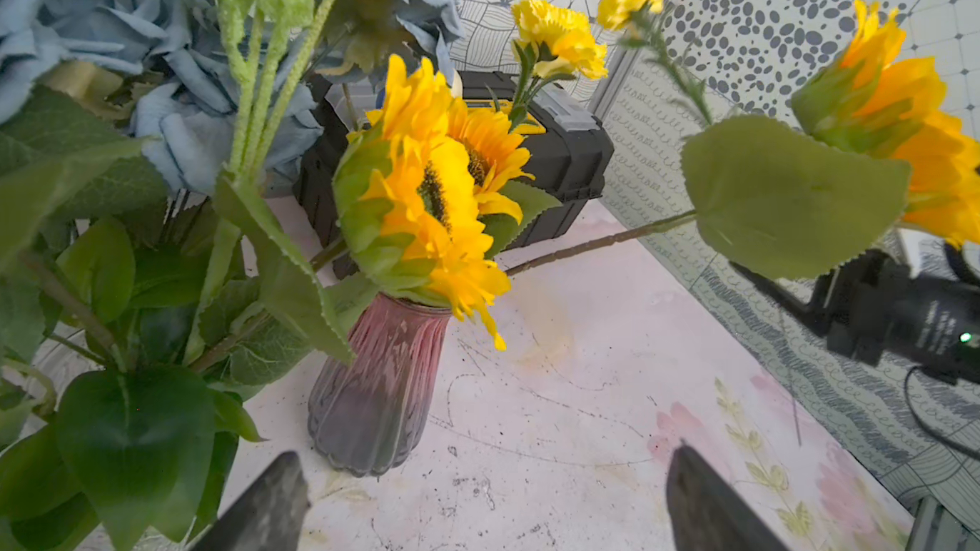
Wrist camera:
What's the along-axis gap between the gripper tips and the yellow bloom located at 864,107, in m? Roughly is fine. 0.10 m
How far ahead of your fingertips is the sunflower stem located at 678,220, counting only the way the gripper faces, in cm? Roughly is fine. 13 cm
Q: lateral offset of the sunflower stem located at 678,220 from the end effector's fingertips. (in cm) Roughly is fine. Right: 9 cm
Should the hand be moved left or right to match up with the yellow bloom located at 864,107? Right
